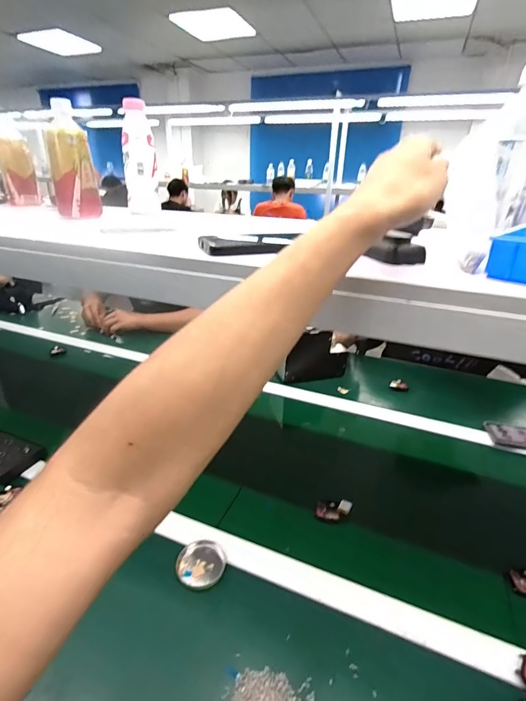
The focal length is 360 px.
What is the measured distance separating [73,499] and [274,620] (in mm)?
401

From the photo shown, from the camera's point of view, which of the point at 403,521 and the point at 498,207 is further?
the point at 403,521

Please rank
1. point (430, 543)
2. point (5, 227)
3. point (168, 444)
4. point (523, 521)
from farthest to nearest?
point (430, 543)
point (523, 521)
point (5, 227)
point (168, 444)

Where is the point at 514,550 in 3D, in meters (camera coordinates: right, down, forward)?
(0.648, 0.515, 0.935)

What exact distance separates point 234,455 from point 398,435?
496 millimetres

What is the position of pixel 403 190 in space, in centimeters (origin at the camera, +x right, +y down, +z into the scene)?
(9.8, -11.2, 25.4)

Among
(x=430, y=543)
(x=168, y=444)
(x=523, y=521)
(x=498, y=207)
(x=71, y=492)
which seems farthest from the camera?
(x=430, y=543)

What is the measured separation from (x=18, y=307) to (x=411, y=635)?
1416 millimetres

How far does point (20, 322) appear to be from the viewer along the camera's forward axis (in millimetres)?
1310

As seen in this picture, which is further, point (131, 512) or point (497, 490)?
point (497, 490)

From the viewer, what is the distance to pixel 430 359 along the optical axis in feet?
3.633

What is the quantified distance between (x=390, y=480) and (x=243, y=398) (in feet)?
3.441

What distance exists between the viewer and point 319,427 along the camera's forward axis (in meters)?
1.098

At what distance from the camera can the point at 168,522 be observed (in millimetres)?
533

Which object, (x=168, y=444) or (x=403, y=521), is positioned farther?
(x=403, y=521)

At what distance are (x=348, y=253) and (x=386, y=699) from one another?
1.513 ft

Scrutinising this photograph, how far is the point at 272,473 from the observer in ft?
3.374

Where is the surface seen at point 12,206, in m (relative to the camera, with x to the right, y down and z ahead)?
(-0.557, -0.321, 0.809)

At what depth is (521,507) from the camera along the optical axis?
3.102 feet

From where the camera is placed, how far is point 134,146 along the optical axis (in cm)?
69.5

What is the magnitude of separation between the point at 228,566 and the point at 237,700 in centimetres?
14.0

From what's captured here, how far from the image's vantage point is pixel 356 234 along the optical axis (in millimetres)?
243

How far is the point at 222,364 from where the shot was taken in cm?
20.7
